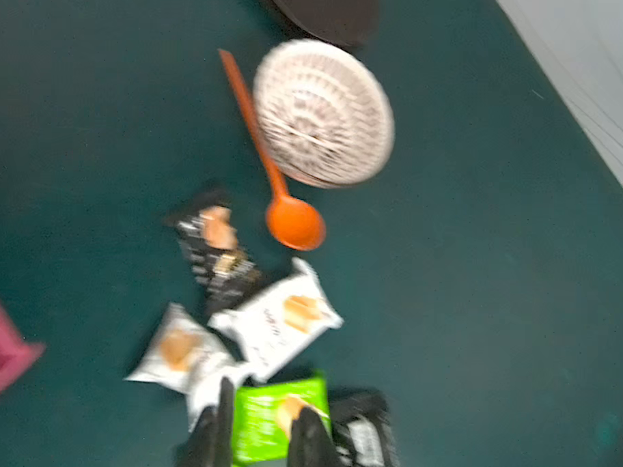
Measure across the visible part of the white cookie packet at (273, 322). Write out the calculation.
Physical span ≈ 7.2 cm
Endpoints: (240, 347), (320, 287)
Span in pixels = √((320 - 240)² + (347 - 287)²) = 100 px
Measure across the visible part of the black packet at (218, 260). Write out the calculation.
Physical span ≈ 7.9 cm
Endpoints: (190, 200), (239, 304)
Span in pixels = √((239 - 190)² + (304 - 200)²) = 115 px
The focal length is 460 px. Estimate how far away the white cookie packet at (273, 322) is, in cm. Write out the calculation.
Depth = focal length × physical span / span in pixels = 460 × 7.2 / 100 = 33.1 cm
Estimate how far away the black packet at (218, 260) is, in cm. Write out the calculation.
Depth = focal length × physical span / span in pixels = 460 × 7.9 / 115 = 31.6 cm
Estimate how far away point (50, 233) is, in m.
0.304
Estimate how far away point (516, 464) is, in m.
0.365
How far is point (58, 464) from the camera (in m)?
0.266
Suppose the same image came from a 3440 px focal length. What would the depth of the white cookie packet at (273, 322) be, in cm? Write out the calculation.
Depth = focal length × physical span / span in pixels = 3440 × 7.2 / 100 = 247.7 cm
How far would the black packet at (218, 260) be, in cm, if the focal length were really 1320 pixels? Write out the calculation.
Depth = focal length × physical span / span in pixels = 1320 × 7.9 / 115 = 90.7 cm
